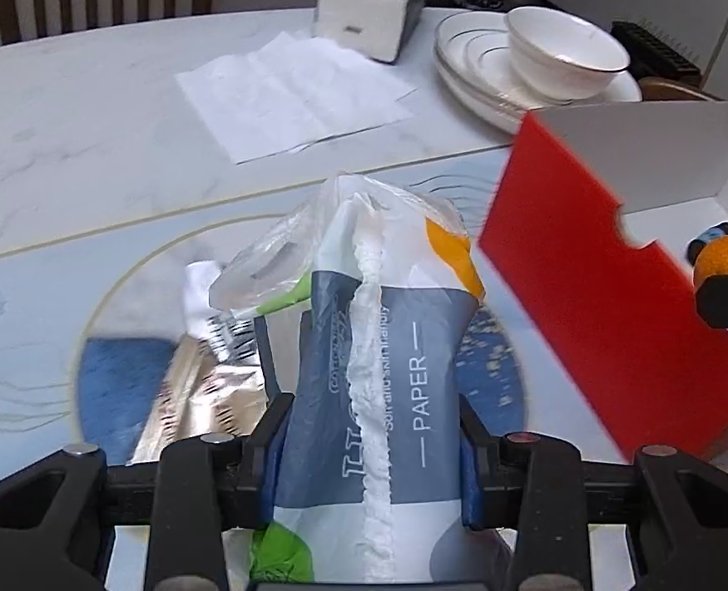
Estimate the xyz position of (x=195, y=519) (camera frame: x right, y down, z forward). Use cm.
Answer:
(-2.2, 3.0, 7.8)

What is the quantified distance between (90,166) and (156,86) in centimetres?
12.0

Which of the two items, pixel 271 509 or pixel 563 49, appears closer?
pixel 271 509

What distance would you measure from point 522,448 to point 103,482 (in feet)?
0.232

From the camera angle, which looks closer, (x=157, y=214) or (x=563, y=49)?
(x=157, y=214)

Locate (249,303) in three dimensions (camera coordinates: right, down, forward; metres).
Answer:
(-0.025, 0.002, 0.136)

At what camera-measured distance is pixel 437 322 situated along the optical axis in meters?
0.123

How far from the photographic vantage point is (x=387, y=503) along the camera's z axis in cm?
10.7

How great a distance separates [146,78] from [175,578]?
1.701 feet

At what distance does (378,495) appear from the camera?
0.352 ft

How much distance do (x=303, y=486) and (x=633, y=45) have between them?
2.325 metres

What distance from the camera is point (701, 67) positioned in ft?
6.144

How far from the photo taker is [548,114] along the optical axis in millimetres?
352

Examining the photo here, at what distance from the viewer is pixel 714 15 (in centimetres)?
174.7

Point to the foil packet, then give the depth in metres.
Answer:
(202, 404), 0.269 metres

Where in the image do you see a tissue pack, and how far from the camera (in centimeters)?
(376,361), 11.7 centimeters

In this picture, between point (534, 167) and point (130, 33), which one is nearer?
point (534, 167)

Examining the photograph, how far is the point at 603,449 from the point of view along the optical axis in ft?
1.067

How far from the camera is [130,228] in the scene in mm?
382
